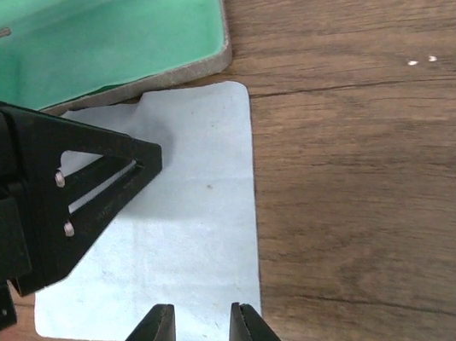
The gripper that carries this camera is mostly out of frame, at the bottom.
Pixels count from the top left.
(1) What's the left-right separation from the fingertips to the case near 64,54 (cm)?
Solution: Taken left-right from the claw, the case near 64,54 is located 9.3 cm left.
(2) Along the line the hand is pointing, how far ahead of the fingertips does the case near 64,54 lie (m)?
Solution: For the fingertips to be even with the case near 64,54, the arm must advance 0.173 m.
